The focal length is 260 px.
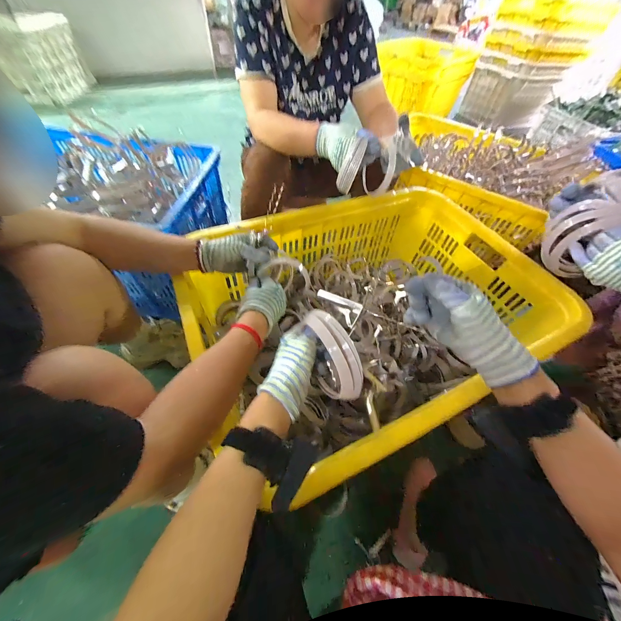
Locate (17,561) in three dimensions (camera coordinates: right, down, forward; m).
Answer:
(-0.388, 0.332, 0.347)

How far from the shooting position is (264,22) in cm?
67.2

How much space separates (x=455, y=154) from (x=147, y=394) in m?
1.395

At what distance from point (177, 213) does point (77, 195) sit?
0.357 metres

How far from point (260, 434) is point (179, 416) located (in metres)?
0.093

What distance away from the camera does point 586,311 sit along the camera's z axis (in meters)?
0.591

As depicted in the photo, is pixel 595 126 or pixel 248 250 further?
pixel 595 126

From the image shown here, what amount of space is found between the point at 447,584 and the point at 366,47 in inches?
47.80

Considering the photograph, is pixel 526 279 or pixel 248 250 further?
pixel 526 279

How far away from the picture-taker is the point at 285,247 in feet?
2.508

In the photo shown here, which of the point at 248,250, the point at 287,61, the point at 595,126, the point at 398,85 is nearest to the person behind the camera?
the point at 248,250

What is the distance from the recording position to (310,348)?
0.330 metres

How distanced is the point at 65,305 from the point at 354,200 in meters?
0.713

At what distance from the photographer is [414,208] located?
90.2cm

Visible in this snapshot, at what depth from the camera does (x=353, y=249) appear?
91.3 centimetres

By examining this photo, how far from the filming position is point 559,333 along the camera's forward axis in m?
0.583

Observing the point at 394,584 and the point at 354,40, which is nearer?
the point at 394,584

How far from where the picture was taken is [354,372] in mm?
280

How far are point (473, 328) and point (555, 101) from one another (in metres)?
2.346

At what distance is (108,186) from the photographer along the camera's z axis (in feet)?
2.426

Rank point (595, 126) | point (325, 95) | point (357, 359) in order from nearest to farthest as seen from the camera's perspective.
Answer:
point (357, 359) → point (325, 95) → point (595, 126)

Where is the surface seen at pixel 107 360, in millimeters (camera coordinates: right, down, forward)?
(-250, 61, 323)

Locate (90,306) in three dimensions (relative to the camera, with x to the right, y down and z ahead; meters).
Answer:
(-0.390, -0.007, 0.464)
